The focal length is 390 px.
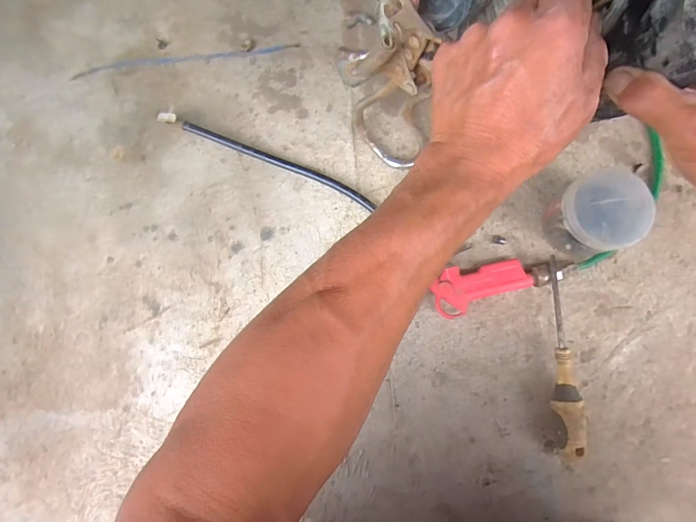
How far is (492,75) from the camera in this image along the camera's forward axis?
0.702ft

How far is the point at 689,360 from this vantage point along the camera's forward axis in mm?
435

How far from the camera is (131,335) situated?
45.6cm

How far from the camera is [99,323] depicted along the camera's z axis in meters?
0.462

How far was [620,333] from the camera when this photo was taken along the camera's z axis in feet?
1.441

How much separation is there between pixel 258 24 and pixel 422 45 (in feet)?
1.078

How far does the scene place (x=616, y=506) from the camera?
0.427 metres

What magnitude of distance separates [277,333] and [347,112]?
0.377 metres

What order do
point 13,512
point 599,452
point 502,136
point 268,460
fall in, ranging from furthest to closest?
point 13,512, point 599,452, point 502,136, point 268,460

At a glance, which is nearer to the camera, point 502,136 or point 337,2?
point 502,136

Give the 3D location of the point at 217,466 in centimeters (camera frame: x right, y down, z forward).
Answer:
(-5.4, 8.5, 16.0)

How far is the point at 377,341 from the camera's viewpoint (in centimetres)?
19.8

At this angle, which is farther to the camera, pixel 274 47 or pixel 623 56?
pixel 274 47

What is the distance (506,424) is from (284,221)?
0.345 meters

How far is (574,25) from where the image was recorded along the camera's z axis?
197mm

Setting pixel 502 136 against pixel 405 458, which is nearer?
pixel 502 136

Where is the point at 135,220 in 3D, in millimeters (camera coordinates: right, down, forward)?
(-262, -50, 476)

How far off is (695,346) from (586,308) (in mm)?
125

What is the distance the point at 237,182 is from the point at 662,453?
581 millimetres

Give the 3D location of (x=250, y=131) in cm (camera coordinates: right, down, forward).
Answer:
(-12.4, -16.5, 49.3)

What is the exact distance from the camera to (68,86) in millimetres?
511

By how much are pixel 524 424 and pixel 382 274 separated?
0.346 metres

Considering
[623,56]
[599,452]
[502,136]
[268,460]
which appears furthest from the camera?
[599,452]
